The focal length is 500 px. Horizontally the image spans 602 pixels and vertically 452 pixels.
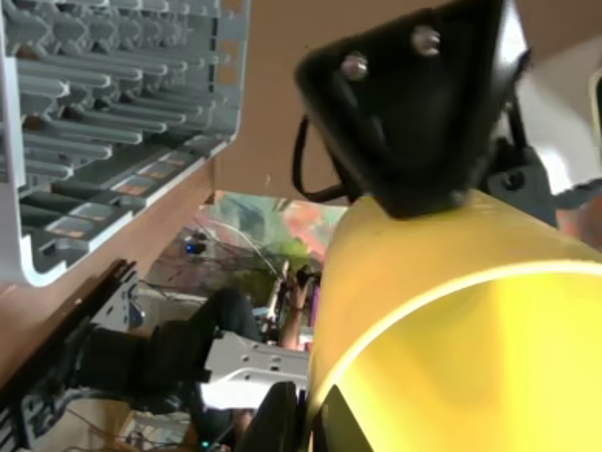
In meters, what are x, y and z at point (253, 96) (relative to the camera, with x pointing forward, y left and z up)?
(0.925, 0.088, 0.237)

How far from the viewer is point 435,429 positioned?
0.439 ft

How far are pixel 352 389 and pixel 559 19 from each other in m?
0.860

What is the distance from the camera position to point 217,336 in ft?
1.632

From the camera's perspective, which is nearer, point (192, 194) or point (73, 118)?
point (73, 118)

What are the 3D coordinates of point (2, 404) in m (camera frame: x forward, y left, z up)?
(0.418, 0.249, -0.149)

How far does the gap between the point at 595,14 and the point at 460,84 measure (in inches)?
33.00

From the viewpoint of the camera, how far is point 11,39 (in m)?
0.358

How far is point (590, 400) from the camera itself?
0.377ft

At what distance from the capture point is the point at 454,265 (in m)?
0.081

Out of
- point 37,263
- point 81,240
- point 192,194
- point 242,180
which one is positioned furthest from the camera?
point 242,180

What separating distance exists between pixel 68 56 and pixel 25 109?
0.198 feet

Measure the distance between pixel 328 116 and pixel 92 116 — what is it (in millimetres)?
381

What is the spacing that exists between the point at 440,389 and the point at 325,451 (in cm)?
8.7

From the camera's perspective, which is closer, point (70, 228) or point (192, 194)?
point (70, 228)

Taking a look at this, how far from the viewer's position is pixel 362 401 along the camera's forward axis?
0.136 metres

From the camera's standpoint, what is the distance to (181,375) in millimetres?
465

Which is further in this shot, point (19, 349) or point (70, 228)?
point (19, 349)

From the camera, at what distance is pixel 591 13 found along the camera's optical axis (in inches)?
30.96

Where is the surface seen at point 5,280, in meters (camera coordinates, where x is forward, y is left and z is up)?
(0.286, 0.168, -0.031)

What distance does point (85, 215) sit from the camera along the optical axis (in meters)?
0.384

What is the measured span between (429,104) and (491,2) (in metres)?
0.032

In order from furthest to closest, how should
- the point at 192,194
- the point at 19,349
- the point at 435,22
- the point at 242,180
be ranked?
1. the point at 242,180
2. the point at 192,194
3. the point at 19,349
4. the point at 435,22
